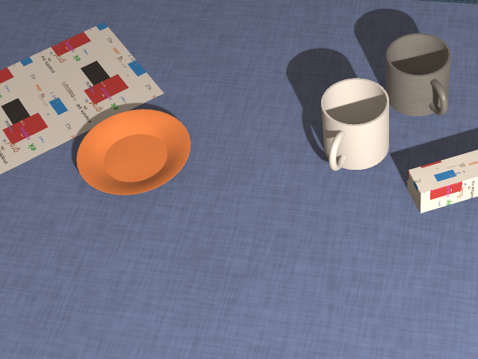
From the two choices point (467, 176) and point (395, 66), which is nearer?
point (467, 176)

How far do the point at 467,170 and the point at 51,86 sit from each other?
0.654 metres

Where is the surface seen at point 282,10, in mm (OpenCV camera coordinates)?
(70, -271, 1577)

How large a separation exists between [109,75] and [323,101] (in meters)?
0.383

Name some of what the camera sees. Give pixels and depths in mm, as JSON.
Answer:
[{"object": "mug", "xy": [418, 87], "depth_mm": 1349}]

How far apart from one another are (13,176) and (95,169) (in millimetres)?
124

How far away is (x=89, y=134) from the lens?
55.75 inches

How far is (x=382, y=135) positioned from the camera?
131.0 centimetres

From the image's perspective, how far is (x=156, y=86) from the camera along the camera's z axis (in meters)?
1.494

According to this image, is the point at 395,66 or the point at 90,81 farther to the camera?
the point at 90,81

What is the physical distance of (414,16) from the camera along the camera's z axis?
5.023 feet

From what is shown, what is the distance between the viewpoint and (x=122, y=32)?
158.7 centimetres

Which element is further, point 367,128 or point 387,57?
point 387,57

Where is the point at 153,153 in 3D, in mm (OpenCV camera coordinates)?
(-122, -37, 1397)

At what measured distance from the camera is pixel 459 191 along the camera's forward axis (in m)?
1.265

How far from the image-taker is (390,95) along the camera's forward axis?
1.394m

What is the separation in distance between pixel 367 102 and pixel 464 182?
0.615 ft

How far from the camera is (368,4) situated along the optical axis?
5.125 feet
